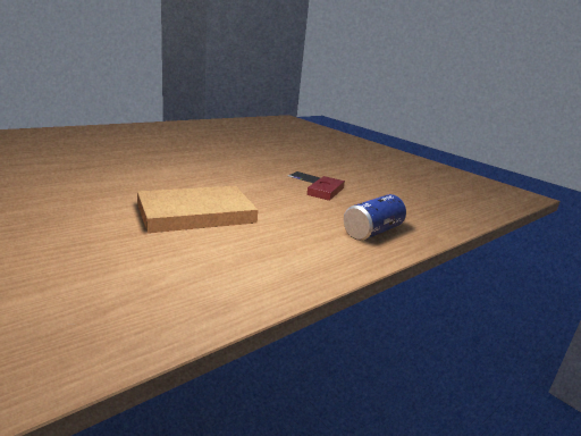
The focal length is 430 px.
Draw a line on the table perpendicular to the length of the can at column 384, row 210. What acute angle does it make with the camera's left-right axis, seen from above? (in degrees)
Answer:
43
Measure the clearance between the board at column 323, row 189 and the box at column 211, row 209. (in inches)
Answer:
6.6
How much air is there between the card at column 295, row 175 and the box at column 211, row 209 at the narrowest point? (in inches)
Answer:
8.6
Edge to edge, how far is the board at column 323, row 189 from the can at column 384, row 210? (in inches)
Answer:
4.9
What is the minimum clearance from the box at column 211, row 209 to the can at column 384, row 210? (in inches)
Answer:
6.4
